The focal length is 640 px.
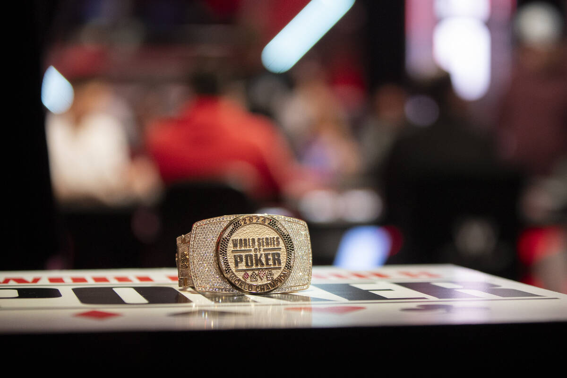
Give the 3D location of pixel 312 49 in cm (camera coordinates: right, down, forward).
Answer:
(39, -190, 868)

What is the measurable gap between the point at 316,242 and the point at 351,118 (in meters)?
4.97

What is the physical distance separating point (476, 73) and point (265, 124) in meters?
5.34

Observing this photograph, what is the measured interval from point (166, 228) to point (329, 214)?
1.20 meters

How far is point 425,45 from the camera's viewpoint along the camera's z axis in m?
7.96

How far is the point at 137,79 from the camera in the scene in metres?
7.38

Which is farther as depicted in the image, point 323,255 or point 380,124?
point 380,124

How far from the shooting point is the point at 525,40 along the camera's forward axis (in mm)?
4812

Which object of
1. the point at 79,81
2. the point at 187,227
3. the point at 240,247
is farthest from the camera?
the point at 79,81

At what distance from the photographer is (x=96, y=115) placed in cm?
375

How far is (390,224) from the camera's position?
3.52 m

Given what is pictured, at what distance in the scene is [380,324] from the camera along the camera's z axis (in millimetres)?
673

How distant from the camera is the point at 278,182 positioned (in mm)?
3061

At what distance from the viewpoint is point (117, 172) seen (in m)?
3.59

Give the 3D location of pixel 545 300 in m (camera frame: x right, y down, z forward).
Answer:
(0.35, 0.15, 0.85)

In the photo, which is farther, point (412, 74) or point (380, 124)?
point (412, 74)

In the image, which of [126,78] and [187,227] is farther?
[126,78]

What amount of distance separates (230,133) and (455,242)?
4.74 ft

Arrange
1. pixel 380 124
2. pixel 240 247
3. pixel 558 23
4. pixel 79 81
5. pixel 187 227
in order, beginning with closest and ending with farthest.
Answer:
1. pixel 240 247
2. pixel 187 227
3. pixel 79 81
4. pixel 380 124
5. pixel 558 23

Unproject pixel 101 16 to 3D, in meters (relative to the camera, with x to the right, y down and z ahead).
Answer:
(-2.05, -1.94, 7.18)

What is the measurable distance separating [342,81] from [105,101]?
4.67m

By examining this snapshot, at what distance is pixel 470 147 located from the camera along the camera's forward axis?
142 inches

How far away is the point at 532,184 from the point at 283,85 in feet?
14.6
